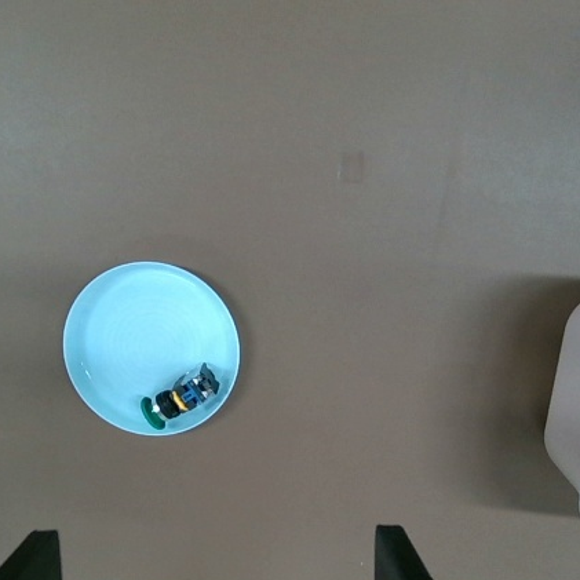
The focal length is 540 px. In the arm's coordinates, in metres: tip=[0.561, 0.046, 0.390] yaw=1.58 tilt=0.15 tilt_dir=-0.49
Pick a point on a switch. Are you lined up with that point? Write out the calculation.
Switch: at (181, 400)
Where the gripper would land: (273, 311)
Offset right in the picture: about -0.093 m
Offset up in the picture: about -0.083 m
Picture right, in the arm's axes = (cos(yaw), sin(yaw)) = (cos(1.58), sin(1.58)) = (-0.009, 1.000)
Picture up, in the arm's axes = (-sin(yaw), cos(yaw)) = (-1.000, -0.009)
Move = offset right * picture right + offset up * picture up = -0.093 * (-0.009, 1.000) + (-0.083) * (-1.000, -0.009) = (0.084, -0.092) m
New position = tip + move = (0.561, 0.046) + (0.084, -0.092) = (0.645, -0.046) m
Length of the move = sqrt(0.084^2 + (-0.092)^2) = 0.125 m
Lined up (within 0.02 m)? 0.125 >= 0.02, so no
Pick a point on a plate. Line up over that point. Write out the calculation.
Plate: at (135, 338)
Where the gripper would land: (273, 311)
Offset right in the picture: about -0.145 m
Offset up in the picture: about -0.026 m
Picture right, in the arm's axes = (cos(yaw), sin(yaw)) = (cos(1.58), sin(1.58)) = (-0.009, 1.000)
Picture up, in the arm's axes = (-sin(yaw), cos(yaw)) = (-1.000, -0.009)
Move = offset right * picture right + offset up * picture up = -0.145 * (-0.009, 1.000) + (-0.026) * (-1.000, -0.009) = (0.027, -0.145) m
New position = tip + move = (0.561, 0.046) + (0.027, -0.145) = (0.588, -0.099) m
Length of the move = sqrt(0.027^2 + (-0.145)^2) = 0.147 m
Lined up before moving (within 0.02 m)? 0.147 >= 0.02, so no
